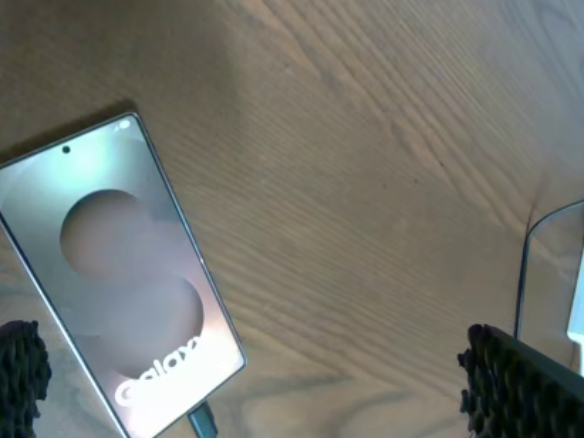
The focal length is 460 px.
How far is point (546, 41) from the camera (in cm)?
52.1
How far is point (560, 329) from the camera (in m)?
0.56
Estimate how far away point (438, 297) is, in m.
0.41
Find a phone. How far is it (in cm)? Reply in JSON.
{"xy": [83, 199], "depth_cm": 22.0}
